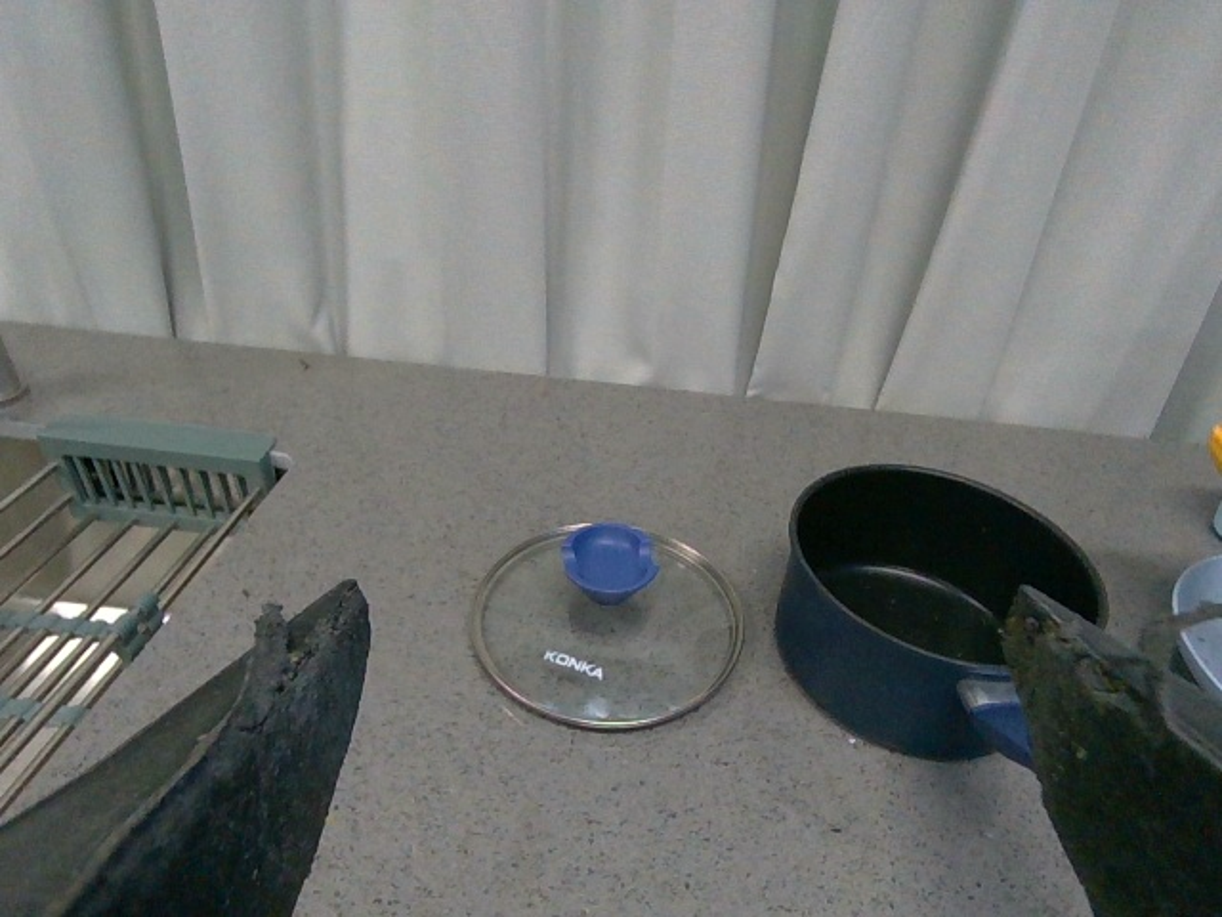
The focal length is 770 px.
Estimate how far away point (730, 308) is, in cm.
68.9
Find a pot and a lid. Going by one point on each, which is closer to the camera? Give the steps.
Pot: at (909, 558), depth ~ 51.4 cm
Lid: at (634, 660), depth ~ 45.4 cm
Comparison: 45.4 < 51.4
Closer: lid
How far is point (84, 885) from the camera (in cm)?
5.5
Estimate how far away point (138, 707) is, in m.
0.411
